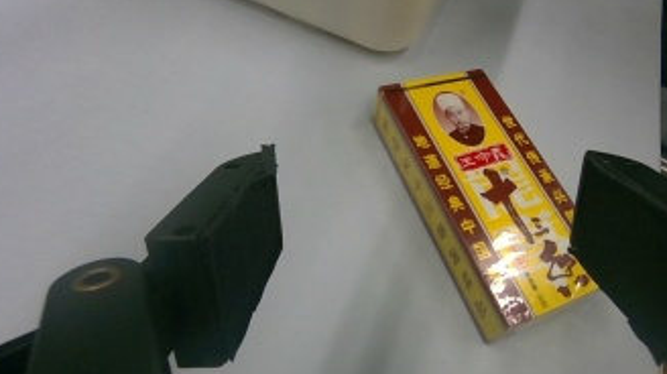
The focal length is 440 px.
Looking at the picture, what's the actual width of the box near column 495, row 206 in mm?
61
Depth reading at the box near column 495, row 206 in mm?
181
